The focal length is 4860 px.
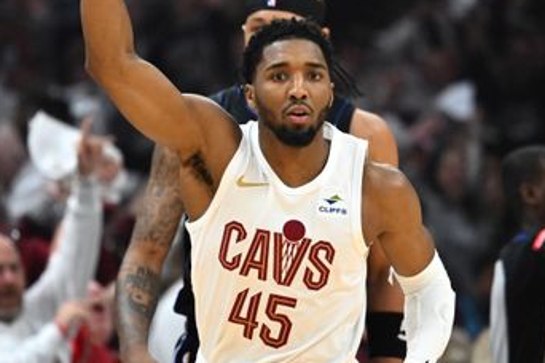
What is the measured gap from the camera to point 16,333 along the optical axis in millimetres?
21755

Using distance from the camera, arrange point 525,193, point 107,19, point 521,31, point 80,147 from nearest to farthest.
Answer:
1. point 107,19
2. point 525,193
3. point 80,147
4. point 521,31

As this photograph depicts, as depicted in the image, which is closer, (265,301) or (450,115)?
(265,301)

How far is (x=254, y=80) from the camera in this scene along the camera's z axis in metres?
13.5

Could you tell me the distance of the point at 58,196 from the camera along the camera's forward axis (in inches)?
918

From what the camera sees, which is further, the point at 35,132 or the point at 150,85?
the point at 35,132

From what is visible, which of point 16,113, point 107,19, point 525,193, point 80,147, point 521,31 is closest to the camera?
point 107,19

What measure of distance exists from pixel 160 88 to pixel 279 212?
50cm

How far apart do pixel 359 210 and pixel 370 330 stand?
1341 mm

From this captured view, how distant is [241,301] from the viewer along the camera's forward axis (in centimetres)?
1327

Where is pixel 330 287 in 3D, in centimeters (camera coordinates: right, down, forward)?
(16, 29, 1330)

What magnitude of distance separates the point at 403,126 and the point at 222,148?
1952 cm

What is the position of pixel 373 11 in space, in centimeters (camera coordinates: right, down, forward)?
(78, -131, 3756)

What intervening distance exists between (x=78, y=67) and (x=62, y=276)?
33.6ft

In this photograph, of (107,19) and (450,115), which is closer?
(107,19)

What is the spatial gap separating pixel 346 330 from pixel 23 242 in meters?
11.3

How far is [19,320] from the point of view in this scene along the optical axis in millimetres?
21911

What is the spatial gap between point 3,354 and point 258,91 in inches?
313

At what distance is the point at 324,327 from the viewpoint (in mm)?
13335

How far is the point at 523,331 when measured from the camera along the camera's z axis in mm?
17448

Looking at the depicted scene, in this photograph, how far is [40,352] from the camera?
20.9 m

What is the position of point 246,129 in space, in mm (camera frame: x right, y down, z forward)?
(-74, -145, 13587)

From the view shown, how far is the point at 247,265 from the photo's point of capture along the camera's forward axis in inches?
521
